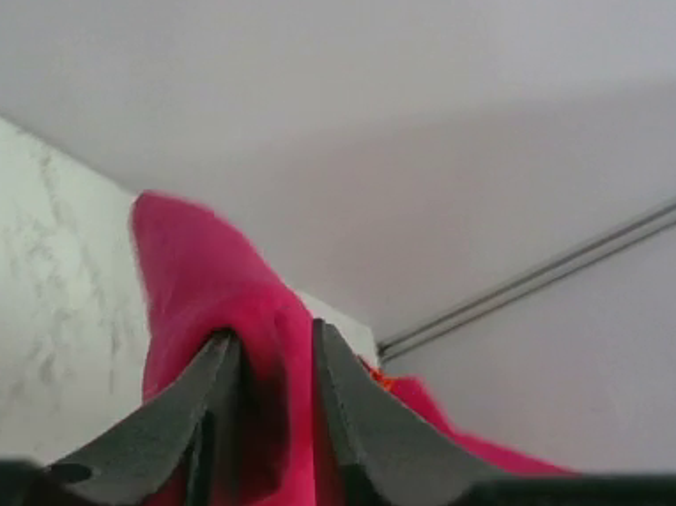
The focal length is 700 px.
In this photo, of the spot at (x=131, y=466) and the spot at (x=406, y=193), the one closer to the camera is the spot at (x=131, y=466).
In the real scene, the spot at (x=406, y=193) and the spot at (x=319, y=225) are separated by 122 millimetres, point to point.
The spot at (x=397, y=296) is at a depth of 1095 millimetres.
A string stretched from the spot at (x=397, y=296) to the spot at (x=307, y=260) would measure 182 millimetres.
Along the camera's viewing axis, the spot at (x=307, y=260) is 988 millimetres out.
